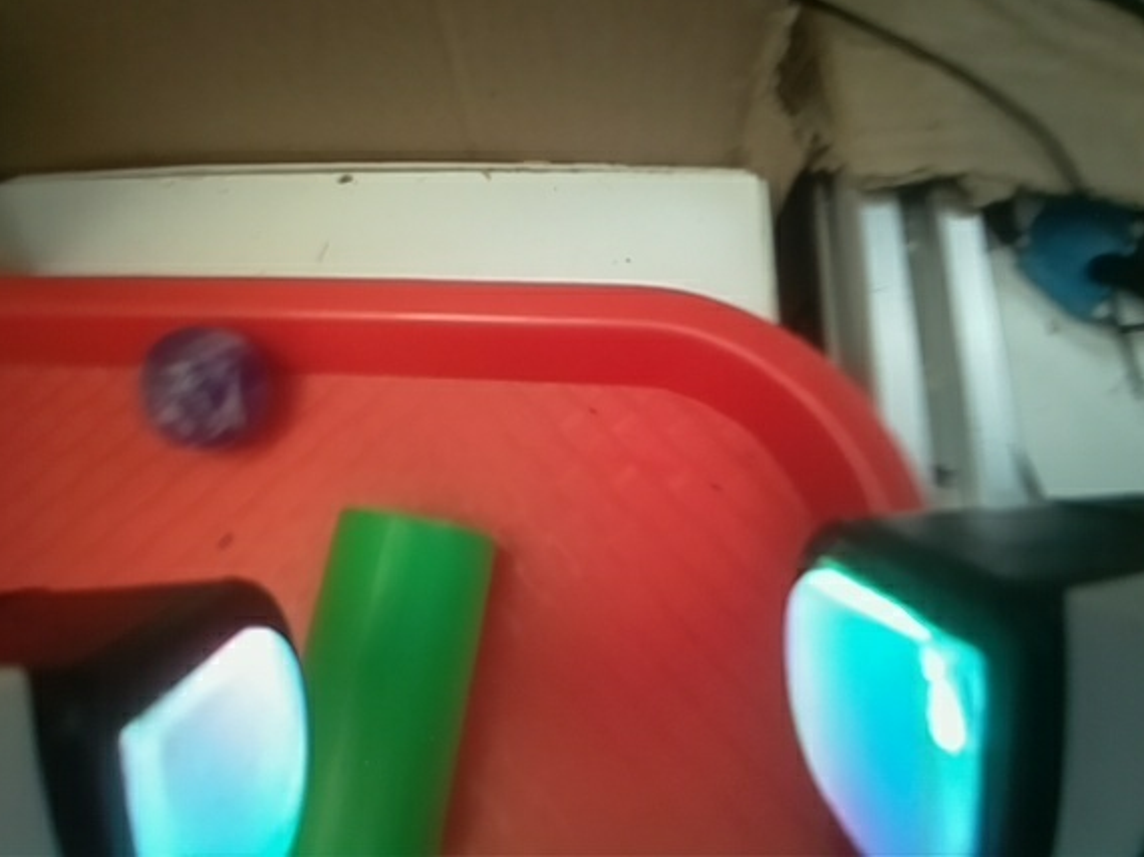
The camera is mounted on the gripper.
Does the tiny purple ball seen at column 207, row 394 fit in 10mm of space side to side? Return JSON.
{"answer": false}
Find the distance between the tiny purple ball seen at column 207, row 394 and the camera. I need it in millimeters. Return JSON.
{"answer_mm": 129}
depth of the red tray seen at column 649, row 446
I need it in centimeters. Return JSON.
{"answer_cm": 14.5}
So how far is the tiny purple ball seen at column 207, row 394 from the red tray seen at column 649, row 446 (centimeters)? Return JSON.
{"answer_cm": 9.1}
